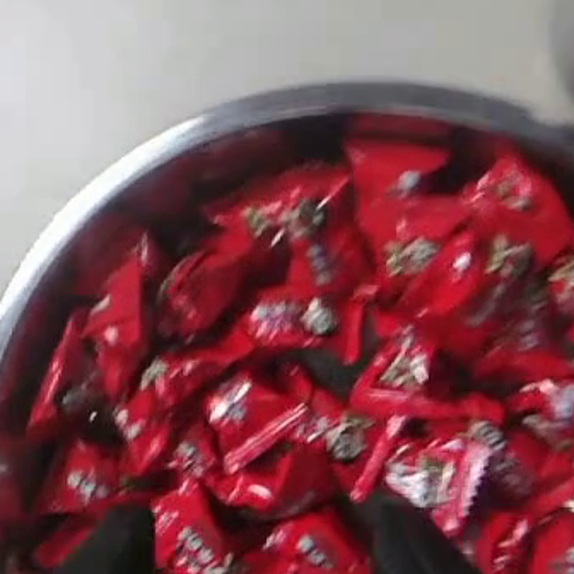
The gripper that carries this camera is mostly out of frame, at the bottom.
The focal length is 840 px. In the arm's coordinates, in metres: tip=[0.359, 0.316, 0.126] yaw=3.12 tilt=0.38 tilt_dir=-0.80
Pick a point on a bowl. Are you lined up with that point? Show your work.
Bowl: pixel (200, 158)
Where the gripper would land: (377, 413)
Error right in the picture ≈ -0.052 m
Error up in the picture ≈ 0.072 m
Picture right, in the arm's axes = (cos(yaw), sin(yaw)) = (cos(3.12), sin(3.12)) = (-1.000, 0.022)
Picture up, in the arm's axes = (-sin(yaw), cos(yaw)) = (-0.022, -1.000)
Move = error right × picture right + error up × picture up = -0.052 × (-1.000, 0.022) + 0.072 × (-0.022, -1.000) = (0.050, -0.073) m
New position = tip + move = (0.359, 0.316) + (0.050, -0.073) = (0.409, 0.243) m
Length of the move = √(0.050² + (-0.073)²) = 0.088 m
Lined up (within 0.02 m)? 0.088 ≥ 0.02, so no
